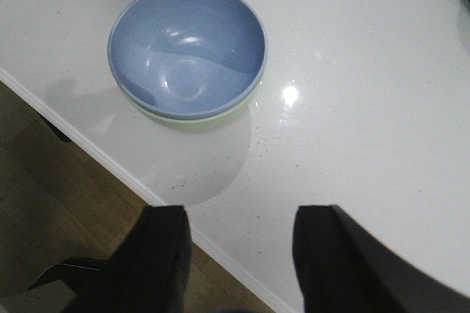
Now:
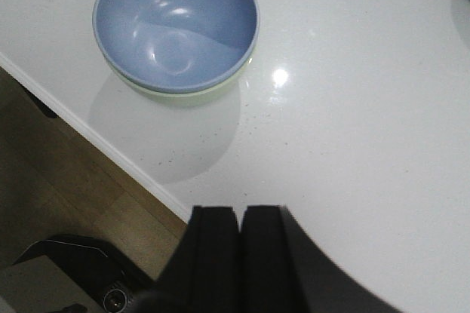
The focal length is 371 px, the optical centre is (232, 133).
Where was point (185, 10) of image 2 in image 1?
[195, 39]
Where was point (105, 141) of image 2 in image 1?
[119, 167]
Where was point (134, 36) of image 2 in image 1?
[147, 65]
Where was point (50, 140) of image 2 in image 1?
[65, 164]
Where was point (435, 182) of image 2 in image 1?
[449, 201]
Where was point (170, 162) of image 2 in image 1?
[183, 186]
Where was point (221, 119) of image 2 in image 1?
[232, 142]
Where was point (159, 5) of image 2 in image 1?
[171, 35]
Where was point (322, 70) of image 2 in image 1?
[331, 91]
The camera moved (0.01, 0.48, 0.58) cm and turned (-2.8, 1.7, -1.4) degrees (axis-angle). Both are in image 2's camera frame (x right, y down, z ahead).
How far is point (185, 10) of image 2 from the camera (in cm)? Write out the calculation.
In image 1: (195, 39)
Lens distortion: small
Corrected for the turn = (195, 39) rotated by (2.8, -1.7, 1.4) degrees = (186, 18)
Parallax in y = 18 − 10 = 8 px, too small to triangulate
Estimated depth ≈ 36.0 cm
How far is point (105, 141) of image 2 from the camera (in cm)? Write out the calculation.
In image 1: (119, 167)
Lens distortion: small
Corrected for the turn = (119, 167) rotated by (2.8, -1.7, 1.4) degrees = (107, 146)
Parallax in y = 146 − 141 = 5 px, too small to triangulate
Estimated depth ≈ 33.7 cm
